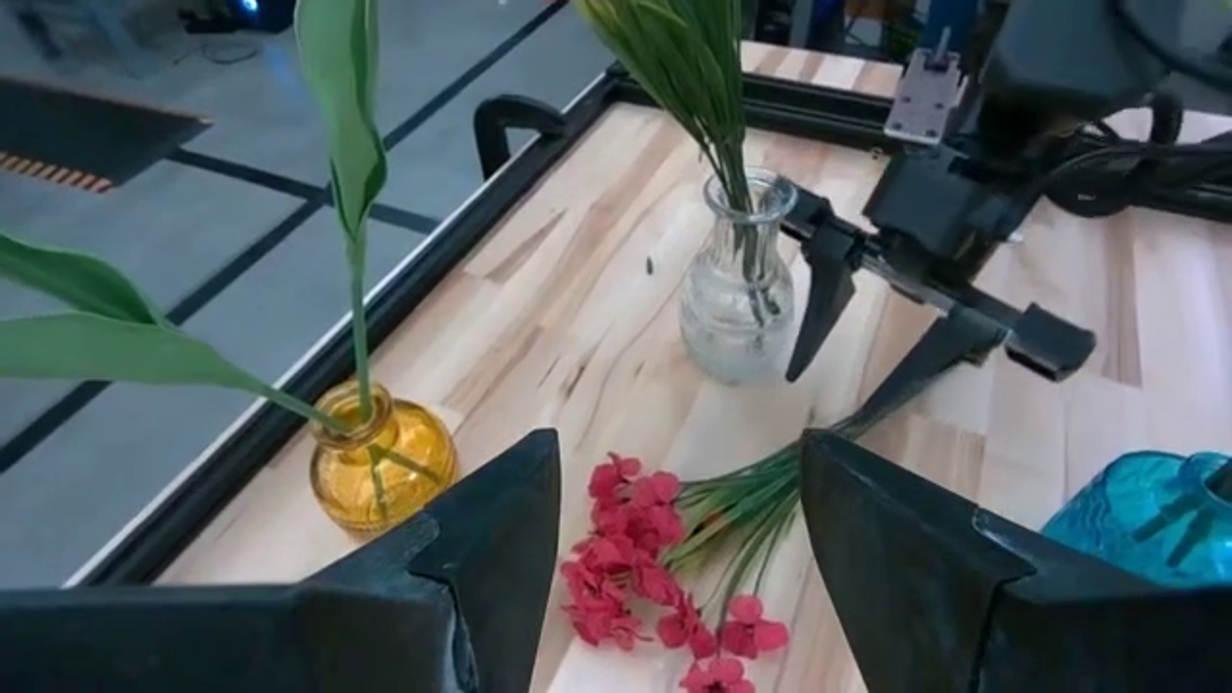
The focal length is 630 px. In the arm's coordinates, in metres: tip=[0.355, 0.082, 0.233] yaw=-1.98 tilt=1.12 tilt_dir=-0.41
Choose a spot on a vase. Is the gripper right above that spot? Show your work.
Vase: pixel (738, 299)
Going straight down, the gripper lands: below the picture
Error right in the picture ~ 0.056 m
Error up in the picture ~ 0.216 m
Picture right, in the arm's axes = (cos(yaw), sin(yaw)) = (cos(-1.98), sin(-1.98)) = (-0.398, -0.917)
Picture up, in the arm's axes = (-sin(yaw), cos(yaw)) = (0.917, -0.398)
Move = error right * picture right + error up * picture up = 0.056 * (-0.398, -0.917) + 0.216 * (0.917, -0.398) = (0.176, -0.137) m
New position = tip + move = (0.355, 0.082) + (0.176, -0.137) = (0.531, -0.055) m
Length of the move = sqrt(0.176**2 + (-0.137)**2) = 0.223 m
Lined up (within 0.02 m)? 0.223 >= 0.02, so no
